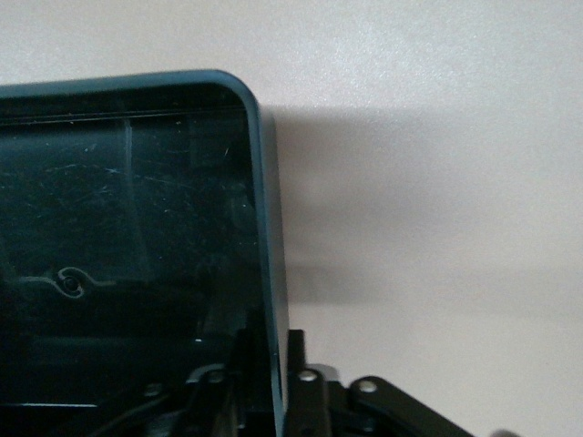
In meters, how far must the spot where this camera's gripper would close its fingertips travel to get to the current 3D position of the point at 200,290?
0.06

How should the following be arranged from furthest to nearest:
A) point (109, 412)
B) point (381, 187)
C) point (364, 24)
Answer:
1. point (381, 187)
2. point (364, 24)
3. point (109, 412)

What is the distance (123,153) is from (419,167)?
0.15 m

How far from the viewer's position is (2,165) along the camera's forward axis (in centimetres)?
18.4

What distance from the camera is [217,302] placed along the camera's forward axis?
0.20m

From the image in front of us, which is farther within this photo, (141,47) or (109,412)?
(141,47)

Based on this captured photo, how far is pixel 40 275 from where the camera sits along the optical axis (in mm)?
203

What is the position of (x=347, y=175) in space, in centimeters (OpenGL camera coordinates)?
(2.9, 2.4, -19.2)

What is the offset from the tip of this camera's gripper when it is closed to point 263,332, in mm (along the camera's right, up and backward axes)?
(-7, -5, -39)

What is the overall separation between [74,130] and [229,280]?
109mm

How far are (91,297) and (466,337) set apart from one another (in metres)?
0.23

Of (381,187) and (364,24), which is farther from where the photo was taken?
(381,187)

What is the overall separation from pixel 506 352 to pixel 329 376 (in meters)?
0.11

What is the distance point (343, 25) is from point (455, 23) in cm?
5.2

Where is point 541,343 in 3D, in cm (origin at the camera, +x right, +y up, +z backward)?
(15.3, -7.6, -21.5)

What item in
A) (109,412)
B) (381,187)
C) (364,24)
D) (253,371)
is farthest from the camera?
(381,187)

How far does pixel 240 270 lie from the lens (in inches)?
7.76

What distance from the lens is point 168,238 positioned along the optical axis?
0.19 m

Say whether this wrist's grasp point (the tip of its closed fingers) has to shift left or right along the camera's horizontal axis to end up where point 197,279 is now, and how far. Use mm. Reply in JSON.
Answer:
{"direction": "left", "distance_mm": 44}

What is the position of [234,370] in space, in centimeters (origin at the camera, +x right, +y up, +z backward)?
(-2.1, -5.3, -12.4)

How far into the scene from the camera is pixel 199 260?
0.20 m

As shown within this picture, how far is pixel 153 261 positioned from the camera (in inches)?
7.74

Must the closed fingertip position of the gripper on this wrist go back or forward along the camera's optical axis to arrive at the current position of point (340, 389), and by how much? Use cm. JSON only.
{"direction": "back", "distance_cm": 4.5}

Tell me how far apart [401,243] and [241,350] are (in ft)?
0.36

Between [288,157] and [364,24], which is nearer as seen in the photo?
[364,24]

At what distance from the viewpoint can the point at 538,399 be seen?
228 millimetres

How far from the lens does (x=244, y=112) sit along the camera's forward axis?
166 millimetres
